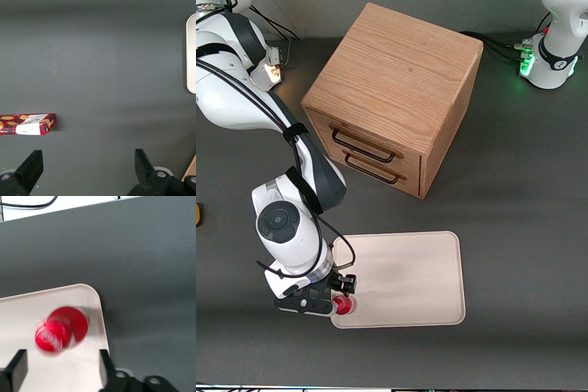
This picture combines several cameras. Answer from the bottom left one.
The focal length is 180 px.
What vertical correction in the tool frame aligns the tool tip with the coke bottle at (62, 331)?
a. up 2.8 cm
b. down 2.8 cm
a
